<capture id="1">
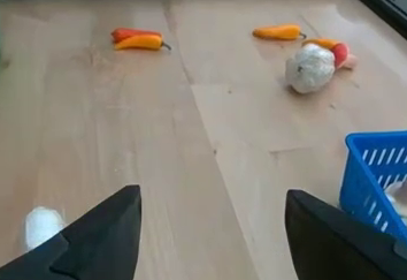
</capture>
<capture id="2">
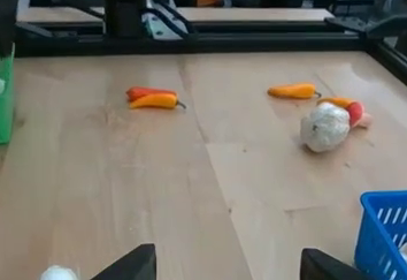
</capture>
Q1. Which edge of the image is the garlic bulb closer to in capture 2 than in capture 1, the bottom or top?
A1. Bottom.

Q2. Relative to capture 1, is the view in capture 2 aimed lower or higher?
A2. Higher.

